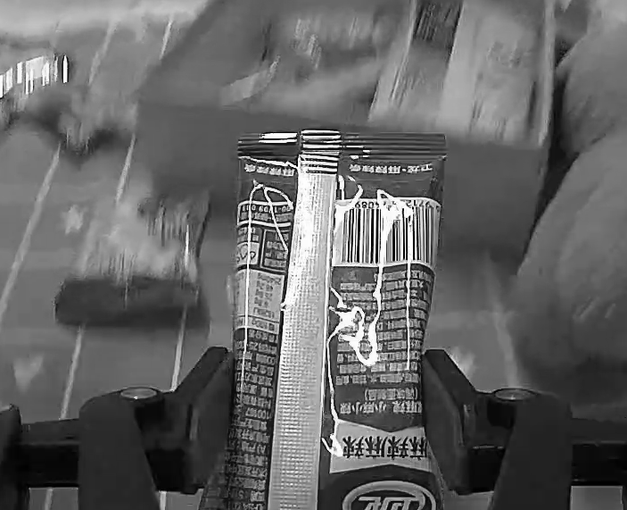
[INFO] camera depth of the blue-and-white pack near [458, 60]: 35.2 centimeters
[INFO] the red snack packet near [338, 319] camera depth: 12.2 centimeters
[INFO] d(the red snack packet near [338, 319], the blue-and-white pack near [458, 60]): 27.0 centimeters
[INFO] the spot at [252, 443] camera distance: 11.5 centimeters
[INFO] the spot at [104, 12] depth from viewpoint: 50.1 centimeters
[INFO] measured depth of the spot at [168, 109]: 30.7 centimeters
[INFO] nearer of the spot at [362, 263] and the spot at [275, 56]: the spot at [362, 263]
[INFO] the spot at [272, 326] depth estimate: 12.3 centimeters
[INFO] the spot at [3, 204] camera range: 35.9 centimeters
